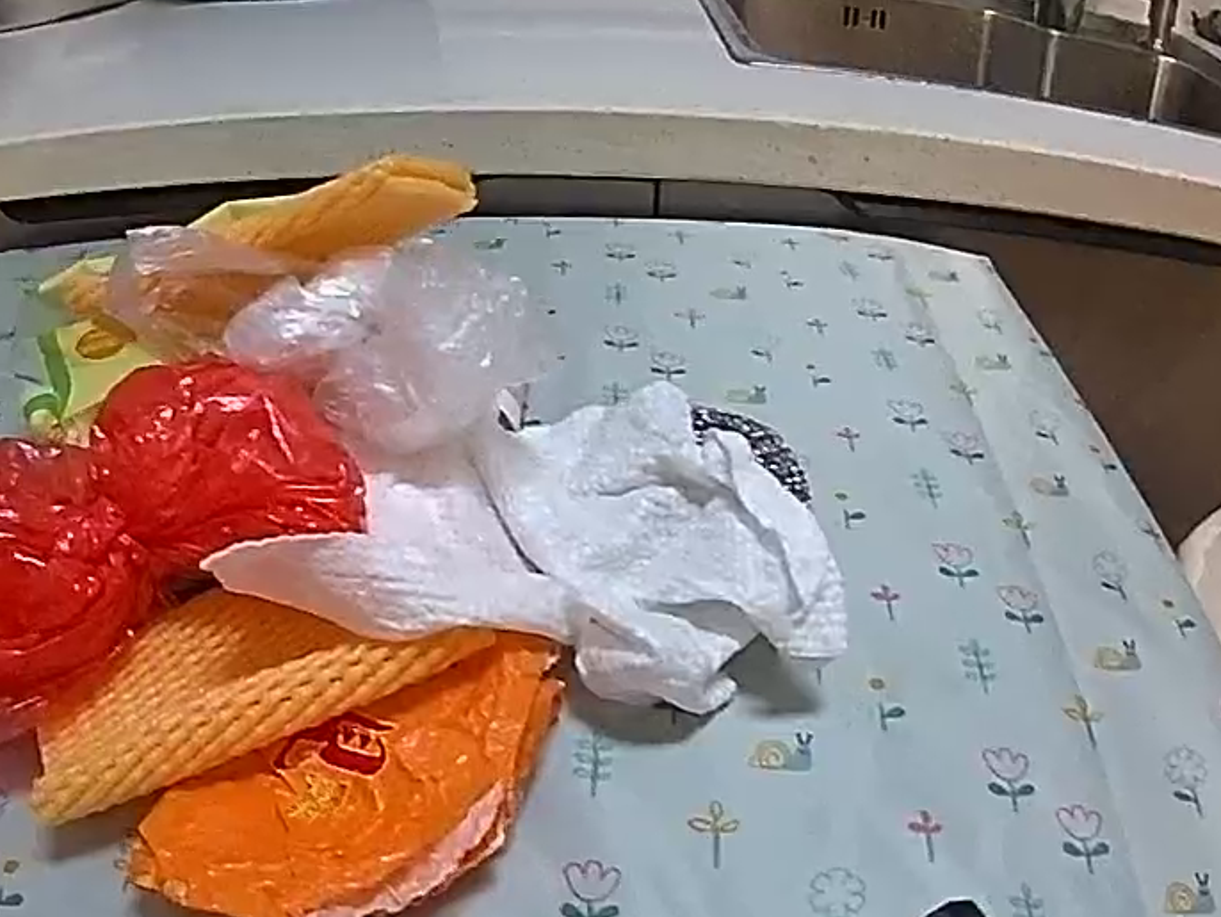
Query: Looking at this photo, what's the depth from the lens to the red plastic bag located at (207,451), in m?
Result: Close to 0.291 meters.
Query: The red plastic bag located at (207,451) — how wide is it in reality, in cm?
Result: Best guess: 6.6 centimeters.
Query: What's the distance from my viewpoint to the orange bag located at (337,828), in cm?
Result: Close to 28.1 centimeters.
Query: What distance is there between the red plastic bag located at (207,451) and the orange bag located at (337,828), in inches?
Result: Approximately 4.2 inches.
